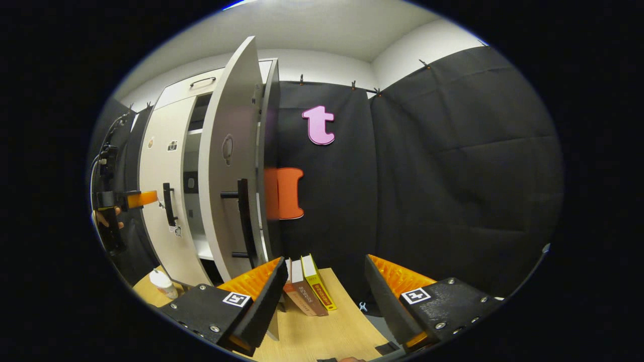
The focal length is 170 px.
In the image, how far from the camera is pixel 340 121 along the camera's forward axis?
83.3 centimetres

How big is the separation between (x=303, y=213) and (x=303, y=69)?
4.623 feet

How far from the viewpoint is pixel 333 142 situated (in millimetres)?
820

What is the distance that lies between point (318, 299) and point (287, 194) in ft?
1.75

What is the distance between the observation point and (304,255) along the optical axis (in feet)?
2.56

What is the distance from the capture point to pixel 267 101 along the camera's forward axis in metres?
0.32

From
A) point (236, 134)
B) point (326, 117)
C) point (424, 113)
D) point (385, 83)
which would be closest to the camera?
point (236, 134)

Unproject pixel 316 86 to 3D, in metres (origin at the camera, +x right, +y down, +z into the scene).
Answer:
(-0.040, -0.665, 0.791)

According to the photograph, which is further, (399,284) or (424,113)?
(424,113)

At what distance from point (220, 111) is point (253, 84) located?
0.17 metres

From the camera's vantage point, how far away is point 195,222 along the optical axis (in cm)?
56.9

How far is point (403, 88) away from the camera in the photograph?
661mm

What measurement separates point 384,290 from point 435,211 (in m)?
0.67

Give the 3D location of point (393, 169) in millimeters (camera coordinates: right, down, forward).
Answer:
(399, -102, 849)

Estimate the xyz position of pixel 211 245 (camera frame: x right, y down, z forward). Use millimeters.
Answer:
(-122, 76, 133)

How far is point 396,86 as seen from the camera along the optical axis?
2.322ft

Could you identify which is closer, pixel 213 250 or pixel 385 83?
pixel 213 250

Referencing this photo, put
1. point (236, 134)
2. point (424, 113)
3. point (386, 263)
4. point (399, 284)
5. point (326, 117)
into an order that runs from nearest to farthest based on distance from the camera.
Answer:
point (399, 284) < point (386, 263) < point (236, 134) < point (424, 113) < point (326, 117)

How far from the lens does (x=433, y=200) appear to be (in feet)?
1.92

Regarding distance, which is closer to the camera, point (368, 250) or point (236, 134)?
point (236, 134)

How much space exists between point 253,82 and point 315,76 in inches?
49.10

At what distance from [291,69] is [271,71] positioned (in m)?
1.11

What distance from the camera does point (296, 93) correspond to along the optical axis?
753 mm
